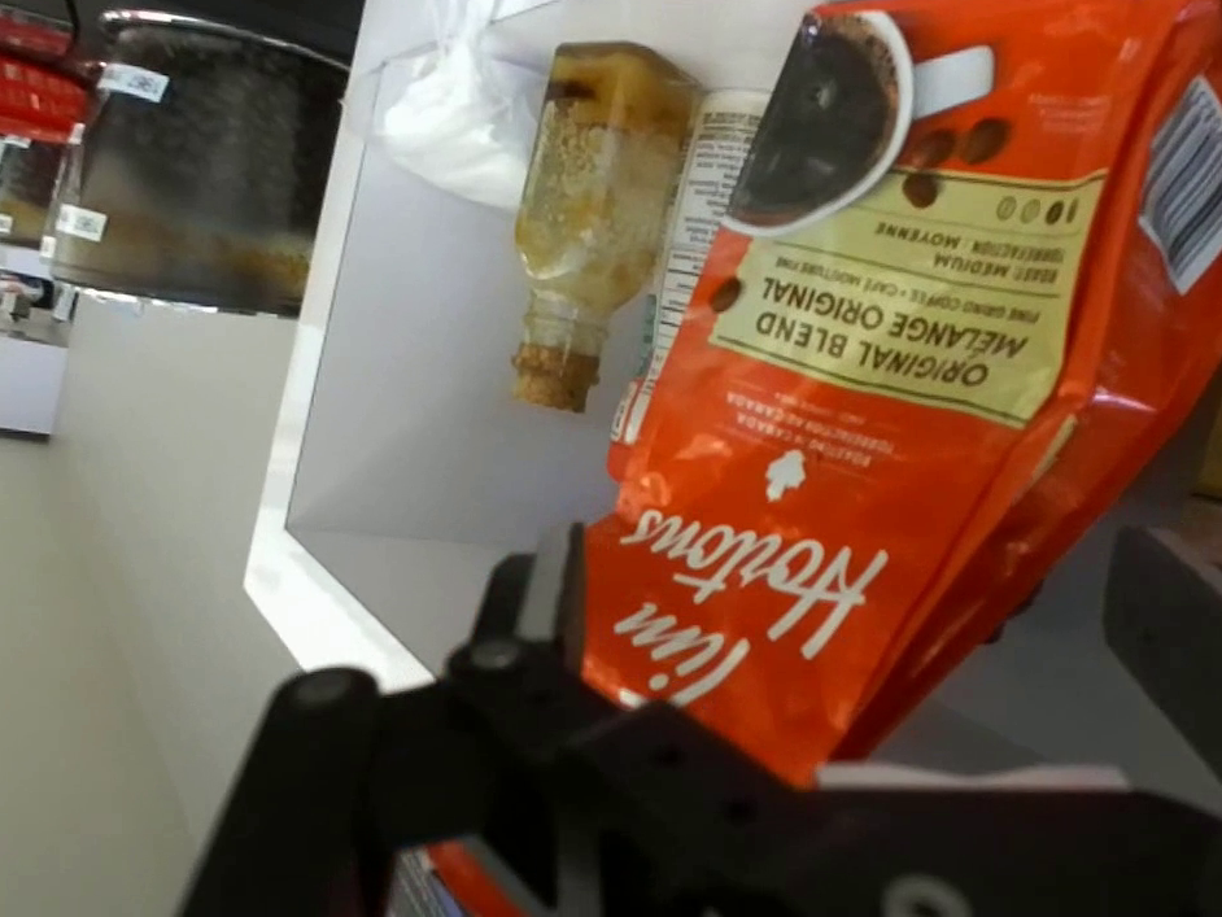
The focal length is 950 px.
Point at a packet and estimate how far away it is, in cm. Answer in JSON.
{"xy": [1021, 195], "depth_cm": 19.2}
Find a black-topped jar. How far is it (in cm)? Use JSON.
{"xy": [191, 188], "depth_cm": 43.2}
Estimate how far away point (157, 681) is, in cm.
133.2
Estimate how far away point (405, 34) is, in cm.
37.6
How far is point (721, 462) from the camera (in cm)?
23.2
